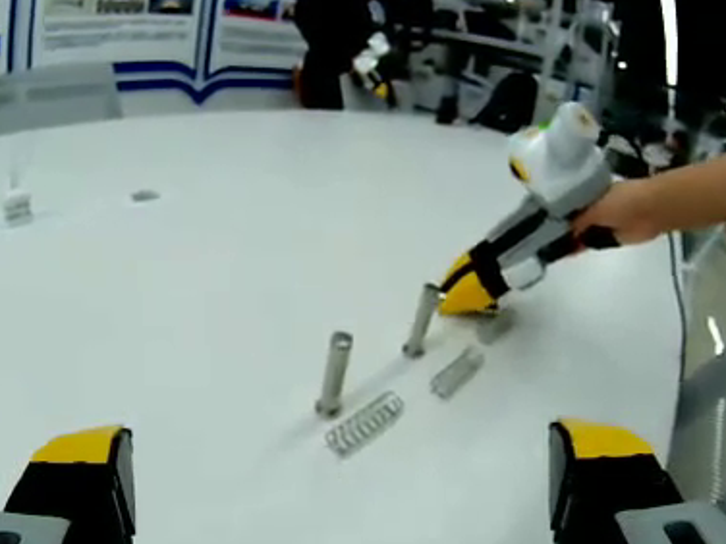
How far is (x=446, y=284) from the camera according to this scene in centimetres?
37.1

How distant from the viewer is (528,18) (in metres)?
1.966

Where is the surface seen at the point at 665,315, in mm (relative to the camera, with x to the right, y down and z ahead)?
(396, 65, 428)

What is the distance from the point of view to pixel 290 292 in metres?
0.349

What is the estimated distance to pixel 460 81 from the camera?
2464 millimetres

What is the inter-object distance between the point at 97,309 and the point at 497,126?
7.433 ft

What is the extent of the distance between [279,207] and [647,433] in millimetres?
472

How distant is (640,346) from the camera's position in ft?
1.178

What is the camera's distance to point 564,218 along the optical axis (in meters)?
0.293

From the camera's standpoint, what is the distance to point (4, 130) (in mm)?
649

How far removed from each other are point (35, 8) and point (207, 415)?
213.0 centimetres

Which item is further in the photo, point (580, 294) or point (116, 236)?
point (580, 294)

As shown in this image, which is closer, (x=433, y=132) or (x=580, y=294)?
(x=580, y=294)

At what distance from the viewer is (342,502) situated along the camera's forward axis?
0.189 m

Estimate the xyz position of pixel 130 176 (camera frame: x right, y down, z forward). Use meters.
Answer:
(-0.342, -0.137, 0.522)

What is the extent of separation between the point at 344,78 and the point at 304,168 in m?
0.929

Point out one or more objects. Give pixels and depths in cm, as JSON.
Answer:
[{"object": "spring", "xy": [367, 425], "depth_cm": 23.3}, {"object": "pins", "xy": [336, 373], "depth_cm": 22.2}, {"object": "table", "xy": [284, 211], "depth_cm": 50.0}]

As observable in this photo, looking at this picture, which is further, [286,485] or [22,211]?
[22,211]
